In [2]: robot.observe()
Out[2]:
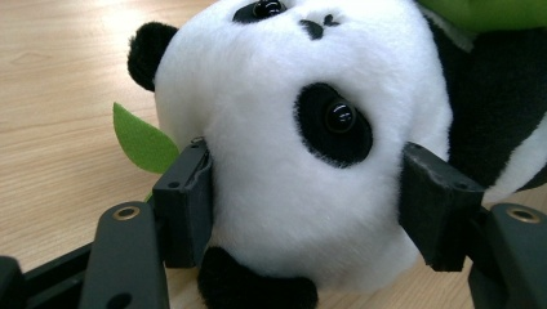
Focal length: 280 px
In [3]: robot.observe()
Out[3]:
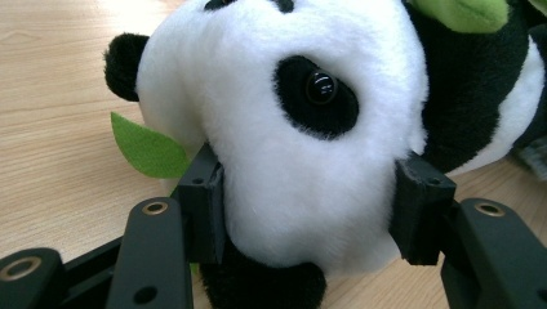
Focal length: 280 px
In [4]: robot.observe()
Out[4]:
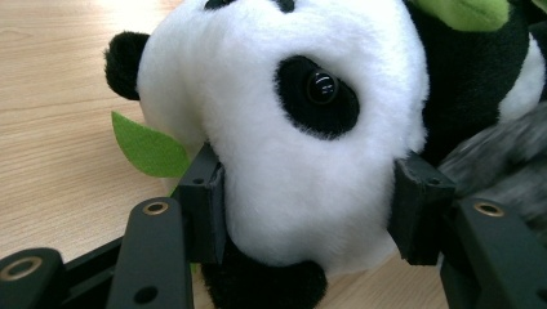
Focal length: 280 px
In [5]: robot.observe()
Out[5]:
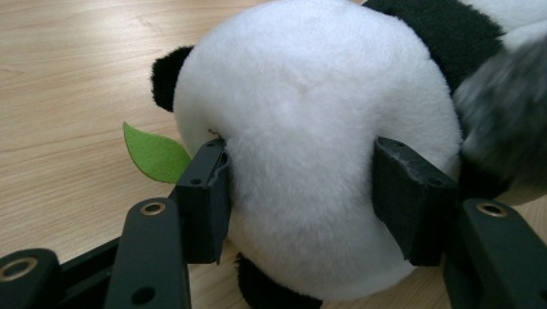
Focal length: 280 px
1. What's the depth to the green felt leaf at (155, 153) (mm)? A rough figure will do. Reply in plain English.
Somewhere near 173 mm.
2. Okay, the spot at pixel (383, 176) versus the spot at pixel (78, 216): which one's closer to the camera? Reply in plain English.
The spot at pixel (383, 176), I think.
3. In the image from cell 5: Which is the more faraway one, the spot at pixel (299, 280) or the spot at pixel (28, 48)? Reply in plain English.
the spot at pixel (28, 48)
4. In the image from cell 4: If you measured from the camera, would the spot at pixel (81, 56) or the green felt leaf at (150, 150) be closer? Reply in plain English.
The green felt leaf at (150, 150) is closer to the camera.
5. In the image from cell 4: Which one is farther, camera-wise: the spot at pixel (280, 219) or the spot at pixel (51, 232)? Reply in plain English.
That's the spot at pixel (51, 232).
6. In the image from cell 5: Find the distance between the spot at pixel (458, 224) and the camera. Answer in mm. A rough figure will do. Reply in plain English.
It's 64 mm away.
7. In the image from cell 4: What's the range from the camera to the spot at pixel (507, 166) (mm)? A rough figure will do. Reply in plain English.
Roughly 89 mm from the viewpoint.
